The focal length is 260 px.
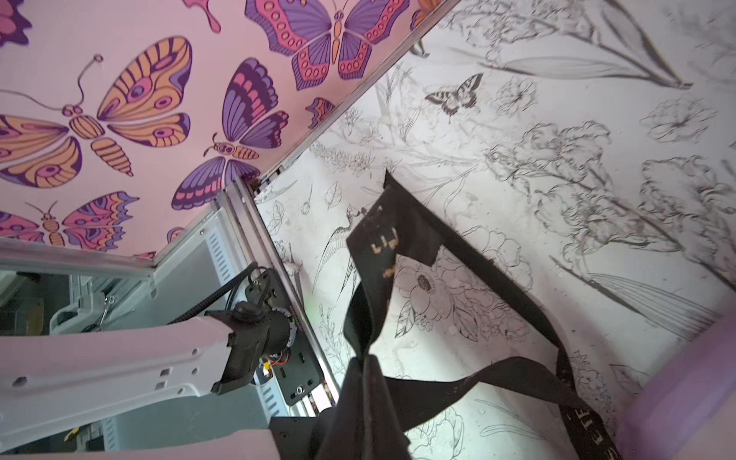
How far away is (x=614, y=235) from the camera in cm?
30.2

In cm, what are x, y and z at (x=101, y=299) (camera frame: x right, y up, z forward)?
(-62.5, -17.0, 62.3)

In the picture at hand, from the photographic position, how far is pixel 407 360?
1.159 ft

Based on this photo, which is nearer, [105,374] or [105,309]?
[105,374]

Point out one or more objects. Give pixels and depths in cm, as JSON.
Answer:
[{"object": "counter", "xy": [518, 318], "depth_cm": 31.8}]

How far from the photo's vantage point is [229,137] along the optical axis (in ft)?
1.586

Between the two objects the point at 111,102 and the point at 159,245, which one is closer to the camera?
the point at 111,102

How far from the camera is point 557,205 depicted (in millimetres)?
330

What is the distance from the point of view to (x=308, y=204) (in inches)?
18.76

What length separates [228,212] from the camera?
54.5 centimetres

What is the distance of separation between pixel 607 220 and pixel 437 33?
38.2 cm

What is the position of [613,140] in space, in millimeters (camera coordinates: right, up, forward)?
(317, 98, 325)

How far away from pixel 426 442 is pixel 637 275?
0.999 ft

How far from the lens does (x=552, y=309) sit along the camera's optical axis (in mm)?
307

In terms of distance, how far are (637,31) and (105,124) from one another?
73.9cm

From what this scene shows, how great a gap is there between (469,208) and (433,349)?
0.188 m

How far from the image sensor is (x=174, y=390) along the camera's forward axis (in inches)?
9.37

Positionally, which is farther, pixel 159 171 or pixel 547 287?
pixel 159 171
